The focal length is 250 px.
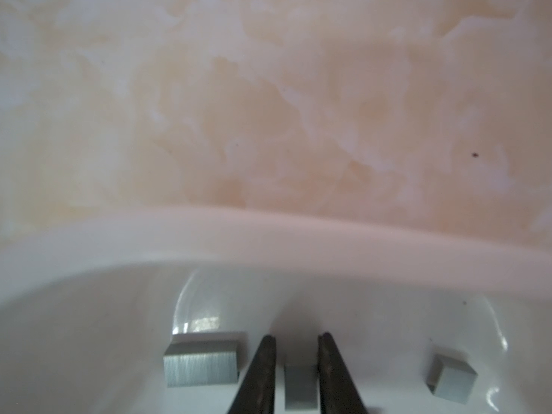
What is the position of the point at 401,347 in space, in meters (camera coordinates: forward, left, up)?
(0.095, -0.049, -0.051)

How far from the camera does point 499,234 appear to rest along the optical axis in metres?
0.088

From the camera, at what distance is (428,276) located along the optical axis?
0.090 meters

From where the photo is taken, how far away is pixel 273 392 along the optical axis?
0.081 metres

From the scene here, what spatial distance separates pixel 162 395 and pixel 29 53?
12.4 cm

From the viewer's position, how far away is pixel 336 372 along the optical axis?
0.072m

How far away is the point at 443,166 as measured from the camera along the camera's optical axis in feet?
0.288

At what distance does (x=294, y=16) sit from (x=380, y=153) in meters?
0.053

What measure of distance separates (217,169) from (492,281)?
109 mm

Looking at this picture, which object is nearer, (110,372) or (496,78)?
(496,78)

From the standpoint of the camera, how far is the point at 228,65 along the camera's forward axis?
88 mm

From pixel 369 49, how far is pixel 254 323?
0.332 ft

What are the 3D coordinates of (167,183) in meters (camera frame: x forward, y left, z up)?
(0.094, 0.038, 0.008)

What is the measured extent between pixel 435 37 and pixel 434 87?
0.051 feet

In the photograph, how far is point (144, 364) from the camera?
10.3 cm

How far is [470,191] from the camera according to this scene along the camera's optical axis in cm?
8.8

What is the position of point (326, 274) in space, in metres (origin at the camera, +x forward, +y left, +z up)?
(0.092, -0.019, -0.023)

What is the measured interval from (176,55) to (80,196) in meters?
0.058

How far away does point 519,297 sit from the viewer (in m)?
0.088
